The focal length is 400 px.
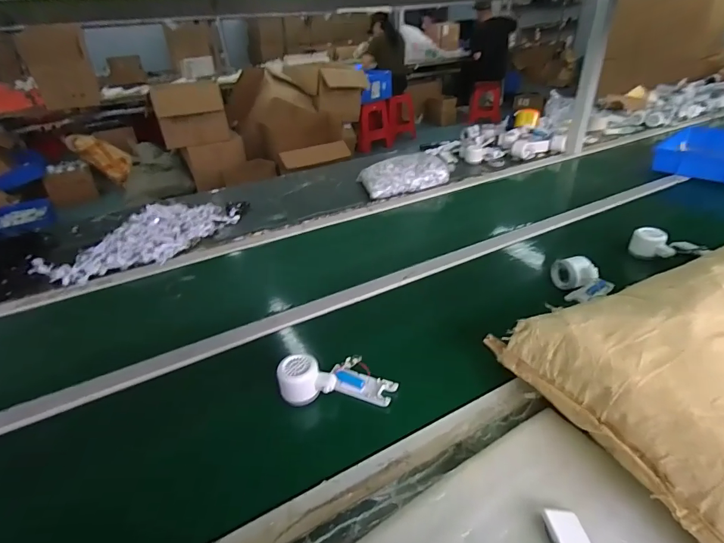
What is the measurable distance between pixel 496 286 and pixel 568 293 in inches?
5.56

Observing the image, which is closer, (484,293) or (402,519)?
(402,519)

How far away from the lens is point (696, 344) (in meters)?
0.428

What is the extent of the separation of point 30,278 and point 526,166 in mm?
1514

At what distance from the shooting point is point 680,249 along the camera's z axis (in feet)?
2.819

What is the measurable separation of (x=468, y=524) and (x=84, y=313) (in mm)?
847

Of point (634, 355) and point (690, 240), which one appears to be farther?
point (690, 240)

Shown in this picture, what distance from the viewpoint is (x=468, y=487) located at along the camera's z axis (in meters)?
0.468

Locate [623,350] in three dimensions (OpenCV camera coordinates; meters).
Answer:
(0.294, 0.089, 0.455)

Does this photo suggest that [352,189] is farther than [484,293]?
Yes

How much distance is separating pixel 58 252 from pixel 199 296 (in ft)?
1.412

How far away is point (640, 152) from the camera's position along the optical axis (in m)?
1.643

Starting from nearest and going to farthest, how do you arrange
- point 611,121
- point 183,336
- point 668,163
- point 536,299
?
point 536,299 < point 183,336 < point 668,163 < point 611,121

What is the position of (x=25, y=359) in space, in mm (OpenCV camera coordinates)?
(-662, 173, 796)

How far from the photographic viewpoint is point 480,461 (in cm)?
49.2

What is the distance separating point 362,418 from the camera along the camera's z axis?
0.659 m

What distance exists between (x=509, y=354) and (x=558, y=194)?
1234 mm

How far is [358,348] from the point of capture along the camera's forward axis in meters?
0.847

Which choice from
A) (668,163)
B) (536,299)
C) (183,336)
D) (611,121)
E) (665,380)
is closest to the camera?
(665,380)

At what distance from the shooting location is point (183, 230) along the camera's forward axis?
1.037m

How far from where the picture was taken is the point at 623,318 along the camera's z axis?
48.8 centimetres

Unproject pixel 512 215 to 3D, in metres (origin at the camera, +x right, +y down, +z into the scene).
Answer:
(0.595, -0.222, 1.600)

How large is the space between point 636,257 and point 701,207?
27.6 cm
